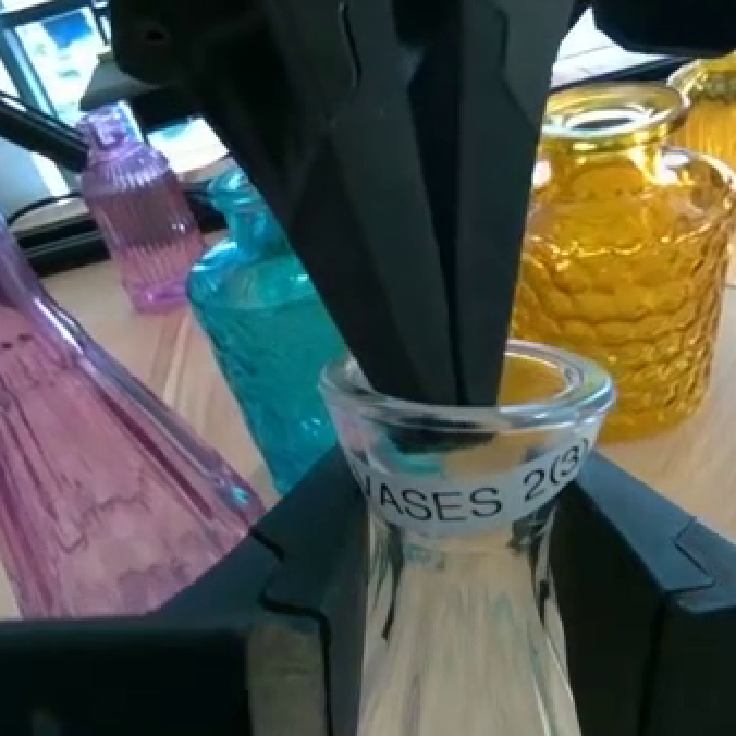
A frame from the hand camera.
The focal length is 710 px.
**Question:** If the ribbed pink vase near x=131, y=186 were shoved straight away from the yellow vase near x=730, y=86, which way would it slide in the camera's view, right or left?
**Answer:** Left

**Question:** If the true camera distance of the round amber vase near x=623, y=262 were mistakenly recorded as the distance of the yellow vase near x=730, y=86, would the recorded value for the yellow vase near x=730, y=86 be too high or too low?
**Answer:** Too low

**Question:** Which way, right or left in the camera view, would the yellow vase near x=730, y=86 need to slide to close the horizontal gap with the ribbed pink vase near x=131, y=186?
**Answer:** Left

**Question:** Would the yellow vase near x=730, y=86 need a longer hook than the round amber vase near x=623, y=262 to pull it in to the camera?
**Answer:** Yes

